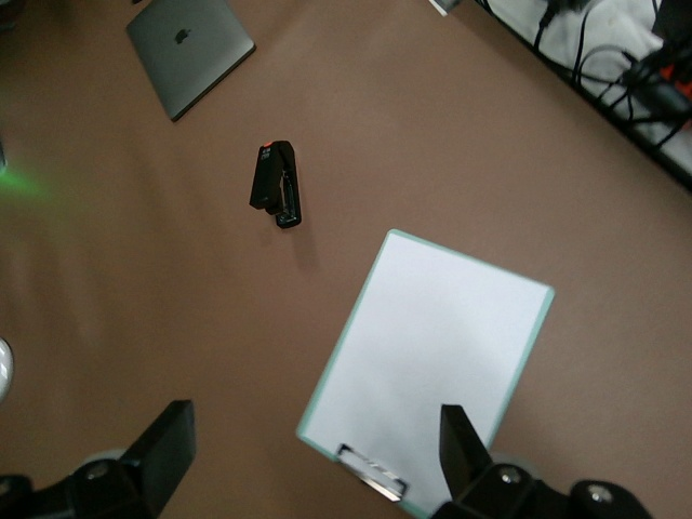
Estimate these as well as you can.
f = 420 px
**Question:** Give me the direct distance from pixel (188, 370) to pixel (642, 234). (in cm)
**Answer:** 63.9 cm.

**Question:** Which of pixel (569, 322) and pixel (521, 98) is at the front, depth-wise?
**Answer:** Pixel (569, 322).

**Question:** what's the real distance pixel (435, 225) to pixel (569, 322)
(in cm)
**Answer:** 19.9 cm.

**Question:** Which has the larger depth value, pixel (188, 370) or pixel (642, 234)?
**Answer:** Pixel (188, 370).

